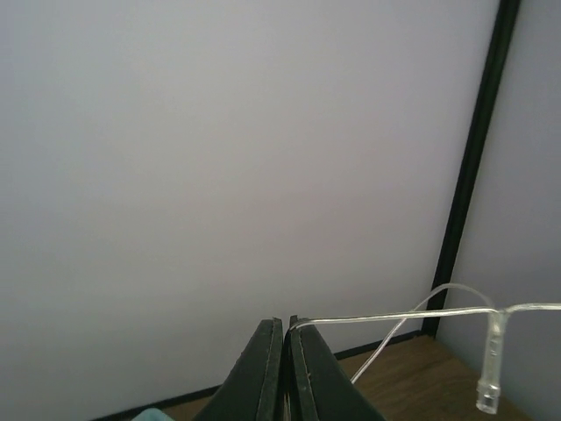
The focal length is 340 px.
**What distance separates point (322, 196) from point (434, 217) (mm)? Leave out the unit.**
340

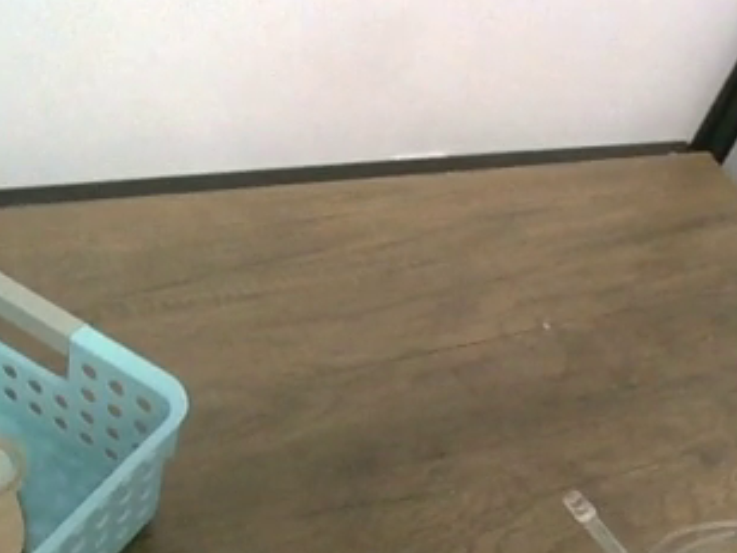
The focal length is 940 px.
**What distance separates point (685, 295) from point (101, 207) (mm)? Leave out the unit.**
420

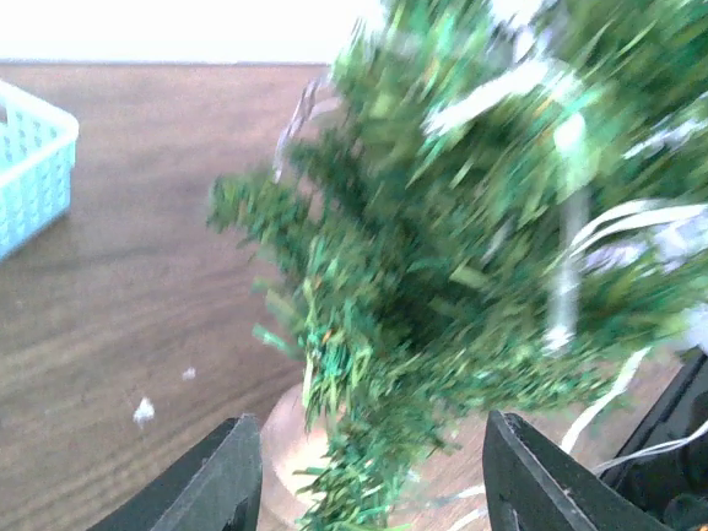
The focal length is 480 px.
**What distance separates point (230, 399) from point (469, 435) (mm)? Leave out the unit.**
215

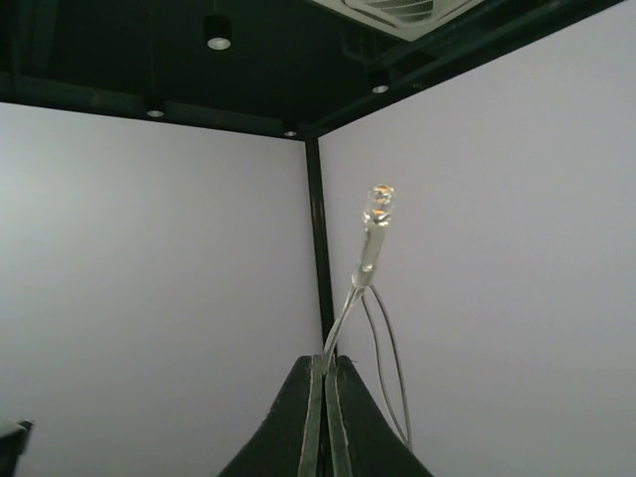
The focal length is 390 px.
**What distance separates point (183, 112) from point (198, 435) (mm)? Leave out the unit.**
3158

